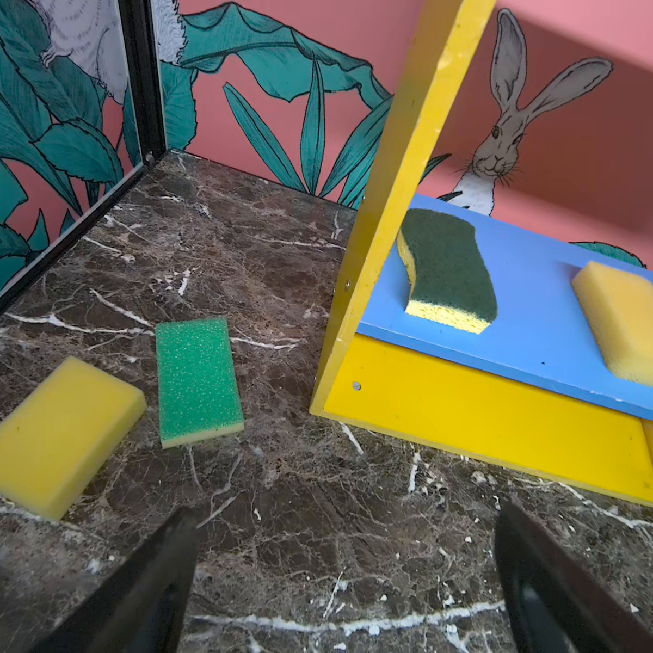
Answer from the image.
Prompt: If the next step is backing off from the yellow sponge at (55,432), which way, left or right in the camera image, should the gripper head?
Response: Right

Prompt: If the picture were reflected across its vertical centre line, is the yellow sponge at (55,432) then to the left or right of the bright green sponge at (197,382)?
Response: Right

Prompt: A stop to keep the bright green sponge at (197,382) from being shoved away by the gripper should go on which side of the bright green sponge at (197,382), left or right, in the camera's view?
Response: Left

